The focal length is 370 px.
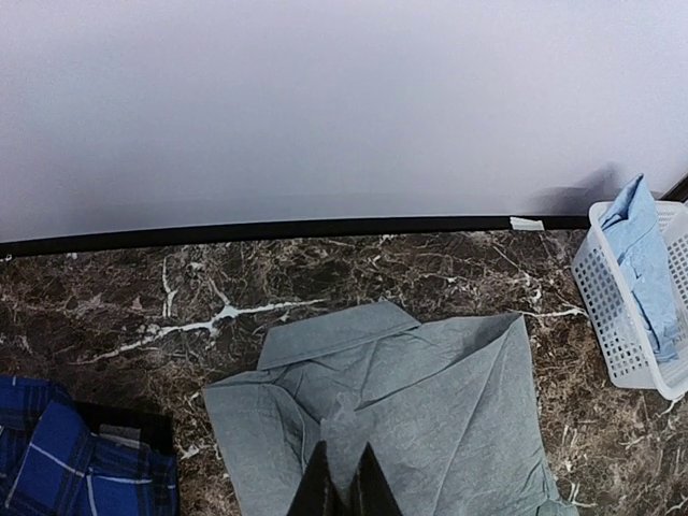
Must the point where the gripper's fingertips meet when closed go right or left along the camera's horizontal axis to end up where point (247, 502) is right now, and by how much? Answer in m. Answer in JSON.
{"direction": "left", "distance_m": 0.082}

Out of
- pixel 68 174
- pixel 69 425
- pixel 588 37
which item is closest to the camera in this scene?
pixel 69 425

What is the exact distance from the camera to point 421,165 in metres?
0.393

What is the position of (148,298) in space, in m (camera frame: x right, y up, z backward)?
(-0.201, -0.042, -0.364)

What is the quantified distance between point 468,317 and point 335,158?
0.230 m

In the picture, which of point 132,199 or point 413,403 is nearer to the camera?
point 413,403

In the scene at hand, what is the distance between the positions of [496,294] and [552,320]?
0.298 feet

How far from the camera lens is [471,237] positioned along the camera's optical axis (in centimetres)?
46.2

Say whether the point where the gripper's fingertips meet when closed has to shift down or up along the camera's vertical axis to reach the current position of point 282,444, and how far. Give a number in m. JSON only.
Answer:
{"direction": "down", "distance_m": 0.115}

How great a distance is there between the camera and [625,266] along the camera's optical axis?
0.439 m

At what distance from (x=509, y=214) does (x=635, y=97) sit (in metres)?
0.255

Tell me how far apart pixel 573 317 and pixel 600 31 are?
1.166 ft

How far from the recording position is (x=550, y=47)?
26.0cm

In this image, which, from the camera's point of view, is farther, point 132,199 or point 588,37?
point 132,199

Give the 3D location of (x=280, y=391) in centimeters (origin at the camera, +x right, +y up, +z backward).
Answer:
(-5.1, -12.5, -33.0)

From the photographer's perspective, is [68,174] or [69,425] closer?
[69,425]

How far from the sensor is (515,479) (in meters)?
0.304

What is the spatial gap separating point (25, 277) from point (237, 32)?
0.384 meters

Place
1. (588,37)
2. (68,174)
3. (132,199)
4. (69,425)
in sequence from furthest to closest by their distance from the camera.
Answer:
(132,199) → (68,174) → (588,37) → (69,425)

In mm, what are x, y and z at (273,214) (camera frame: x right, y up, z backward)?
(-73, 54, -437)

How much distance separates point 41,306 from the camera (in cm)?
33.5

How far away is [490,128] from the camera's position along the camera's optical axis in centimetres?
35.1

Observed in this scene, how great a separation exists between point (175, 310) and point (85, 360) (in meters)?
0.118

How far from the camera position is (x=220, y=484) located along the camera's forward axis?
0.286 m

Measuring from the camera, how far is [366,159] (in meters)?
0.374

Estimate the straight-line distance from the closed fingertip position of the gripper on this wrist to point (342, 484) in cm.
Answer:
1.6

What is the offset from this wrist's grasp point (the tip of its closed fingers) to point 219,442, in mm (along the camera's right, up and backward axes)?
(-110, -117, -212)
